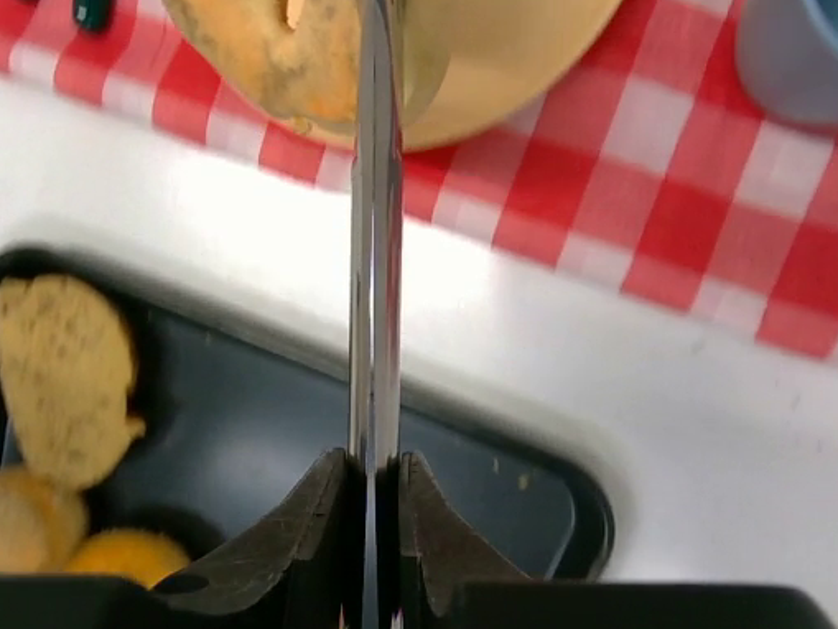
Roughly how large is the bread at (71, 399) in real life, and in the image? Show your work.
Real span ≈ 11.0 cm
Opposite edges: (54, 275), (84, 487)
Span in pixels = √((84 - 54)² + (487 - 275)²) = 214 px
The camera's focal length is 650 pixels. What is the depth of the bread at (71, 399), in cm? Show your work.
Depth = focal length × real span / span in pixels = 650 × 11.0 / 214 = 33.4 cm
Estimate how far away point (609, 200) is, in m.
0.266
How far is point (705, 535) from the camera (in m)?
0.295
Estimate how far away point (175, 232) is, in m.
0.326
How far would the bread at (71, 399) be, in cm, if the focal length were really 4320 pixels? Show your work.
Depth = focal length × real span / span in pixels = 4320 × 11.0 / 214 = 222.1 cm
